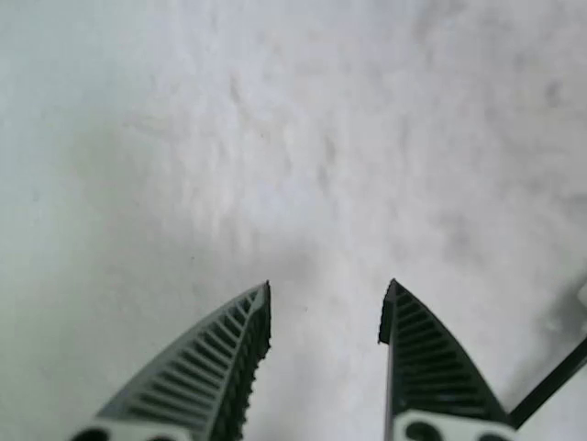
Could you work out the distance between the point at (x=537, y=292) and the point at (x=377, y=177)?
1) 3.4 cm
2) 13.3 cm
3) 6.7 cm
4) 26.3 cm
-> 3
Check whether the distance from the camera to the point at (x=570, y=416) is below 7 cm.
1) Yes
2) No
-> 2
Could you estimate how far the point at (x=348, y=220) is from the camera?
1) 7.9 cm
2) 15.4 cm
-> 2
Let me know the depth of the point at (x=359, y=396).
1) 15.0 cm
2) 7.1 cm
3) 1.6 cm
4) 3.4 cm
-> 1
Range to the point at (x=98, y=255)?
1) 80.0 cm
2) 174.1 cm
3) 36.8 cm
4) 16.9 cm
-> 4
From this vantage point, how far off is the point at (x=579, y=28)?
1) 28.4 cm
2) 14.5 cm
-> 2
